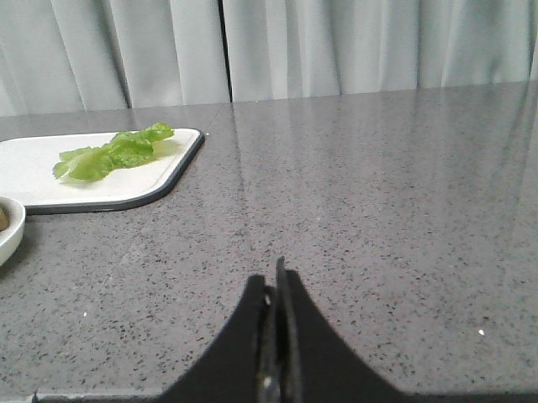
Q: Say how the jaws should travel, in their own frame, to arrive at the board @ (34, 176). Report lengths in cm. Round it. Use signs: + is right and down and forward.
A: [-27, 8, 34]
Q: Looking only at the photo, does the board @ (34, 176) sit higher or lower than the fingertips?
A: higher
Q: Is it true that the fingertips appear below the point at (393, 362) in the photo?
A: no
